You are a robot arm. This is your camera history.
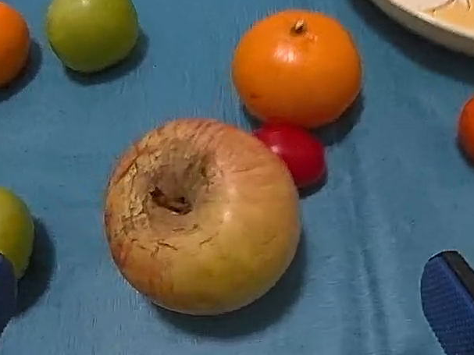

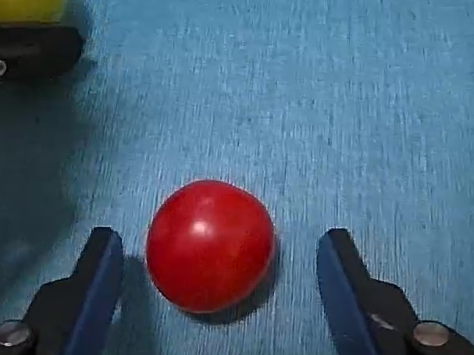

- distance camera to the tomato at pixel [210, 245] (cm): 10.6
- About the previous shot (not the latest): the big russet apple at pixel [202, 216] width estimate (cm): 6.9
